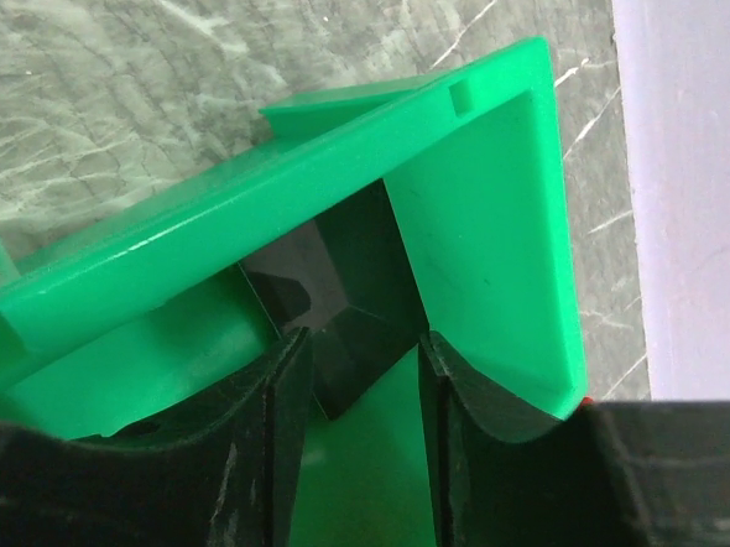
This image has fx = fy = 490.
How far is the dark card at 338,313 from where the picture was taken?
around 173 mm
distance from camera to the bin at 499,234?
around 145 mm
Can you tell how far point 317,192 is from the camera?
around 82 mm
Find the real distance, not the image one, between the bin at 499,234 and the dark card at 338,313.
around 63 mm
Distance from point 625,93 to point 244,223?
around 330 mm
Is distance camera to point 377,209 smaller than 400 mm?
yes
